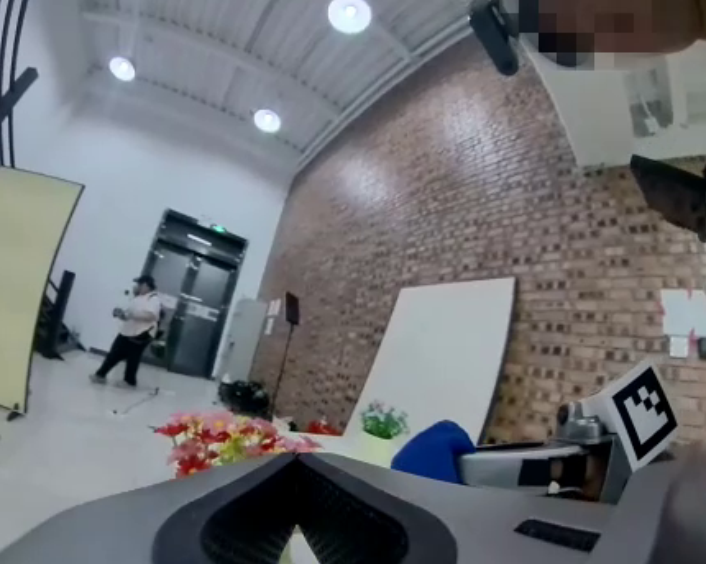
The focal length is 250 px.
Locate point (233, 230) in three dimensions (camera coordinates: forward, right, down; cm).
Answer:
(510.8, -254.5, -122.2)

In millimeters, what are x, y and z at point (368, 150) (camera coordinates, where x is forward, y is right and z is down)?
(3629, 279, -1935)

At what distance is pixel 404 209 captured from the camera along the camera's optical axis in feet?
8.379

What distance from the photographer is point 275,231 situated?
5.786m

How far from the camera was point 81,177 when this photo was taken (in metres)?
2.986

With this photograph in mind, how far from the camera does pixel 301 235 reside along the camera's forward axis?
4.431 metres

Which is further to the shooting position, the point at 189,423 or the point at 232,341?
the point at 232,341

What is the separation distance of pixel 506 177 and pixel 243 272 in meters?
4.907

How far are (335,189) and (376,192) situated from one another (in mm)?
1167

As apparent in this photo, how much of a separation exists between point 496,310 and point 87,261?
229.44 inches

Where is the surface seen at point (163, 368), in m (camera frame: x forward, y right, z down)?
(3.802, -3.721, 1.617)

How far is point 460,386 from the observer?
4.275 feet

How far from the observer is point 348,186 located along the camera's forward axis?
368.9cm

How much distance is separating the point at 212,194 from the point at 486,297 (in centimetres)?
543.9

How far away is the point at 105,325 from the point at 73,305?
73.8cm

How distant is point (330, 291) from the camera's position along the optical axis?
303.0cm

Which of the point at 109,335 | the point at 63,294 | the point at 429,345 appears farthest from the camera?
the point at 109,335

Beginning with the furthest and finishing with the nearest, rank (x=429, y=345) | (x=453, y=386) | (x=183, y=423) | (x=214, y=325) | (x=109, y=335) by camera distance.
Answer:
(x=214, y=325) → (x=109, y=335) → (x=429, y=345) → (x=453, y=386) → (x=183, y=423)

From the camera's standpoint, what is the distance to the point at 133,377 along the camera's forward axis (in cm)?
233.7

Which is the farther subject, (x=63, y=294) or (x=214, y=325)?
(x=214, y=325)

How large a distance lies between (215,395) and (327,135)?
5.561m

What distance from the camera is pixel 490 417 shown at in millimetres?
1114

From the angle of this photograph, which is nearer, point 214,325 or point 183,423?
point 183,423
